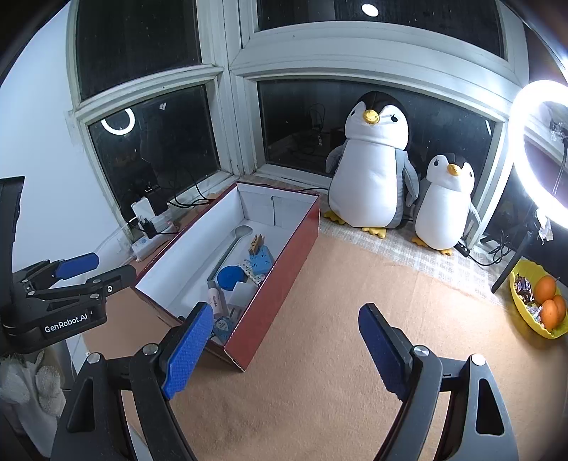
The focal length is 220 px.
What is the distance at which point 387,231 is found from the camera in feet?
1.538

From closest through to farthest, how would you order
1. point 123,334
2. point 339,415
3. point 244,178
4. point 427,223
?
1. point 339,415
2. point 123,334
3. point 427,223
4. point 244,178

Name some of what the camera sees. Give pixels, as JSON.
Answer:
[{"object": "bright ring light", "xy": [539, 142]}]

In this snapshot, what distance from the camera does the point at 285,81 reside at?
47.4 cm

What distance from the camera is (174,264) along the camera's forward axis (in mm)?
350

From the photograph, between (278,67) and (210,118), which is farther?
(210,118)

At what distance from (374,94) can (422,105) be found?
0.128m

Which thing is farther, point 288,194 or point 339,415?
point 288,194

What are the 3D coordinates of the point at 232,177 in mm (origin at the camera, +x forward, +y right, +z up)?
(695, -175, 229)

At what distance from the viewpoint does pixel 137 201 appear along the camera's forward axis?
1.409 feet

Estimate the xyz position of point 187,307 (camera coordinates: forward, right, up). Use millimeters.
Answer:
(352, -171, -108)

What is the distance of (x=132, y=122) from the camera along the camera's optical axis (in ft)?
1.212

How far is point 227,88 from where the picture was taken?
0.498m

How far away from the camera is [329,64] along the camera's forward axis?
0.340 meters

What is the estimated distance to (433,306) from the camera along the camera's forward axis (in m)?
0.317

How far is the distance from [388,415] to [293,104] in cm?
70.2

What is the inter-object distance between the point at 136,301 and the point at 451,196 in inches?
25.75

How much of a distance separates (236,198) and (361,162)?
27.3 cm
